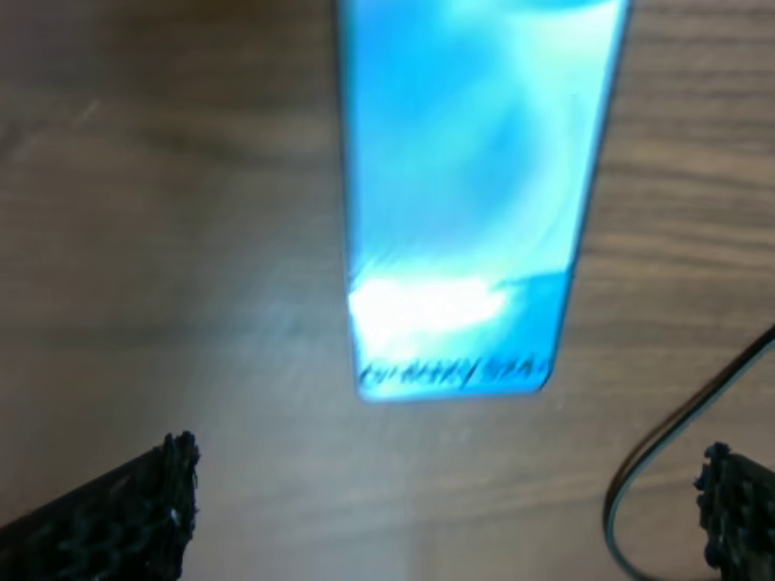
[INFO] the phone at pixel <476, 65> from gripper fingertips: 4 in.
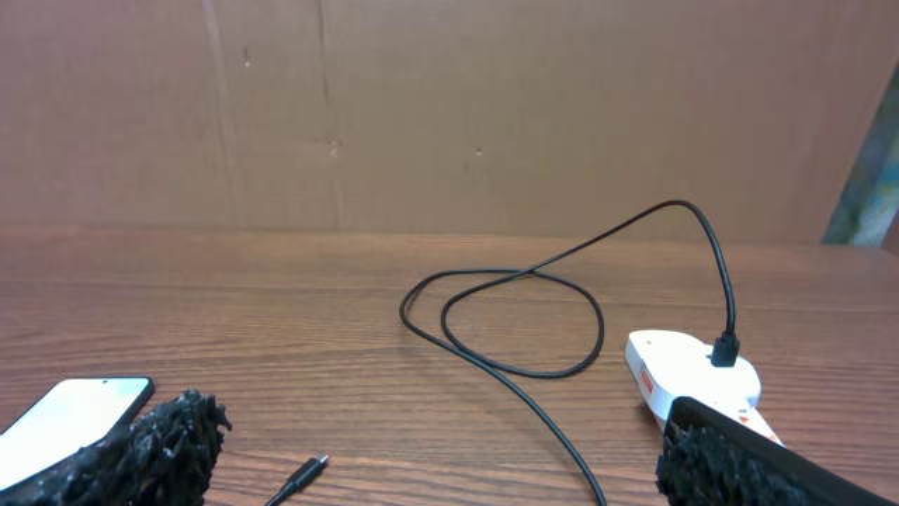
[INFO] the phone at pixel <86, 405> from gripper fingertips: 14 in.
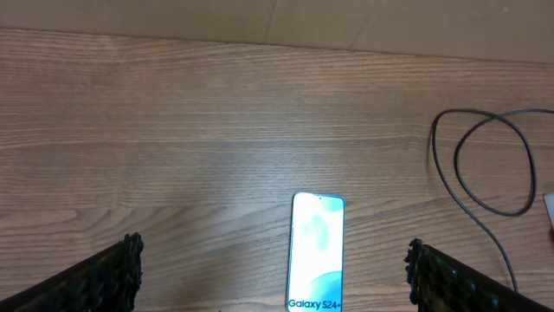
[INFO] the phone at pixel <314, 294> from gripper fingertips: 13 in.
